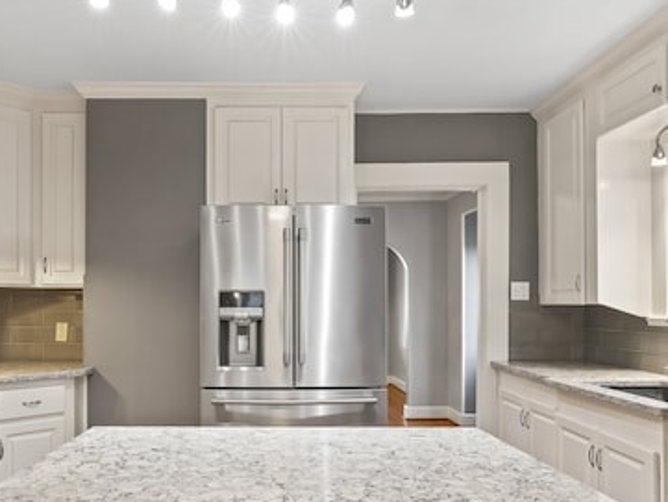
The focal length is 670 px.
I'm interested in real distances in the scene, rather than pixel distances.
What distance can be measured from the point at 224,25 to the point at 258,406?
1.75 m

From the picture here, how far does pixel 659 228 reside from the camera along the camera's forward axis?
348 centimetres

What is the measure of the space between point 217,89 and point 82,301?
1.48m

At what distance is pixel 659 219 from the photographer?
3.48 meters

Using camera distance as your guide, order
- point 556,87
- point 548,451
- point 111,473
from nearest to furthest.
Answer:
point 111,473, point 548,451, point 556,87

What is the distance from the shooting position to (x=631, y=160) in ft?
11.6

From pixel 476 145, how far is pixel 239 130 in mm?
1459

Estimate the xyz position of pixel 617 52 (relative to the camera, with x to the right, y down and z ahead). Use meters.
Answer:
(1.27, -0.88, 3.21)

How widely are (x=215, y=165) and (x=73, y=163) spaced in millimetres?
838

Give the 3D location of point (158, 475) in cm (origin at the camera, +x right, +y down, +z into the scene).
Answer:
(-33, 43, 121)

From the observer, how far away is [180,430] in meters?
1.66

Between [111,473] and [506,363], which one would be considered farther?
[506,363]

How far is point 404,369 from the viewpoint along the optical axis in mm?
8114

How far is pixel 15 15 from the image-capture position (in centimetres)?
274

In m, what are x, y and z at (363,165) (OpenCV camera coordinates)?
(0.17, -0.50, 4.06)

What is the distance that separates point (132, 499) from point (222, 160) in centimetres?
274

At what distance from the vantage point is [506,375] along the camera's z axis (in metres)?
3.81

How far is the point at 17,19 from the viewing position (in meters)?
2.78

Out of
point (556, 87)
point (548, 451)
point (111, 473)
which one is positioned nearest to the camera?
point (111, 473)

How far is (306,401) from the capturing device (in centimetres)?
321

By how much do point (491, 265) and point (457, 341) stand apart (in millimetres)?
2841

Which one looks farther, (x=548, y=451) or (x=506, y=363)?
(x=506, y=363)
